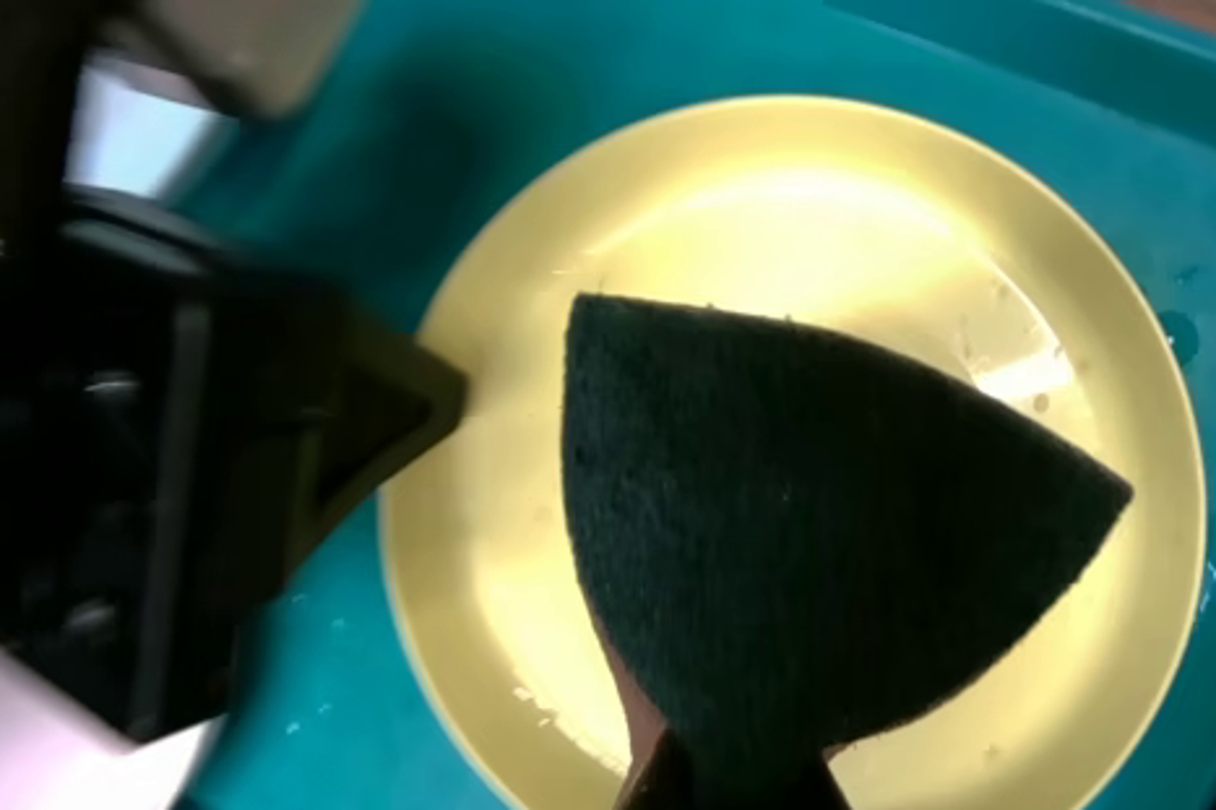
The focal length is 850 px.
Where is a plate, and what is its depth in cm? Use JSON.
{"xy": [811, 209], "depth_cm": 20.1}
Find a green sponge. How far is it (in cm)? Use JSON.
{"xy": [834, 522], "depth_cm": 8.0}
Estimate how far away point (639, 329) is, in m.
0.09
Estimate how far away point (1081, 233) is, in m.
0.18
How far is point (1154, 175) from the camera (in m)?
0.19
